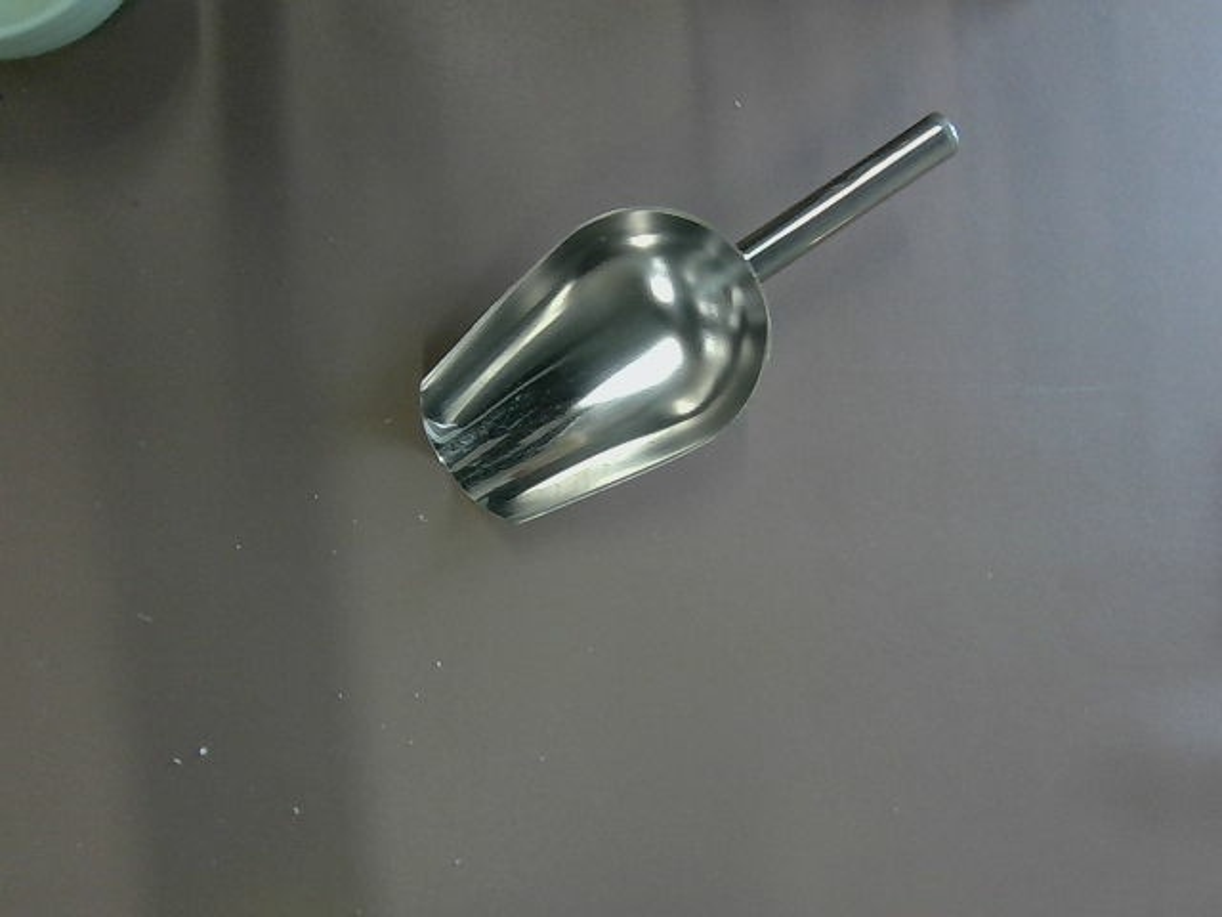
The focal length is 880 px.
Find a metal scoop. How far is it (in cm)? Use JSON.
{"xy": [625, 348], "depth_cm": 36.1}
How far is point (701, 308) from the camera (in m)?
0.36
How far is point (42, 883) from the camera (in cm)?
36.3
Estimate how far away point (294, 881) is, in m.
0.38
